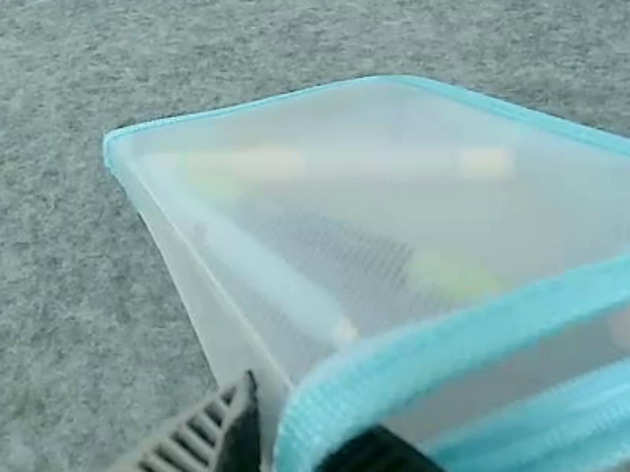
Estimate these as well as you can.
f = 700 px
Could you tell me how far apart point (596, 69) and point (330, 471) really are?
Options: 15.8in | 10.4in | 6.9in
10.4in
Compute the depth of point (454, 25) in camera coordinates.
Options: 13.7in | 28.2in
13.7in
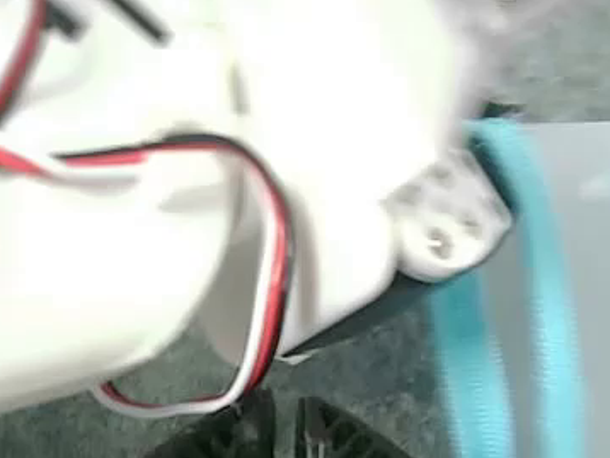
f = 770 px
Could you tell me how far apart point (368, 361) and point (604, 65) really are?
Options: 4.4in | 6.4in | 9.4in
6.4in
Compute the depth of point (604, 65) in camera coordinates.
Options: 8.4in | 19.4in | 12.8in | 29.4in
12.8in
